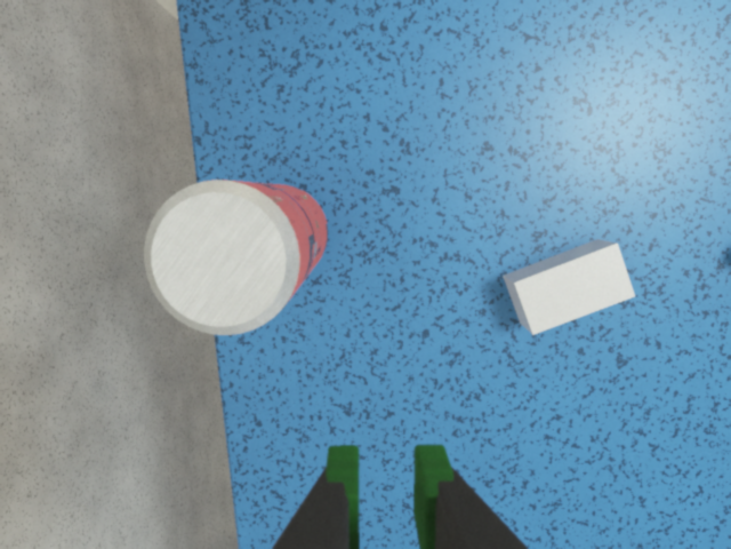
How far is the block at (569,285) from where the fingertips are? A rough figure will do. Tell me briefly.
Answer: That's about 197 mm.
How much farther forward along the tool axis is the can at (232,253) than the fingertips? A rough figure will do. Tell me briefly.
Answer: Around 61 mm forward.
distance camera the surface at (632,271)
A rough figure will do. Tell me briefly.
Answer: Its depth is about 320 mm.
Estimate the straight-line distance from the gripper tips to the surface at (8,129). A rough figure will do. Tell me briefly.
Answer: Close to 395 mm.
Which way, up or down in its own camera frame, should the end effector shift to point directly at the can at (232,253)? Tell me briefly.
Answer: Shift up.
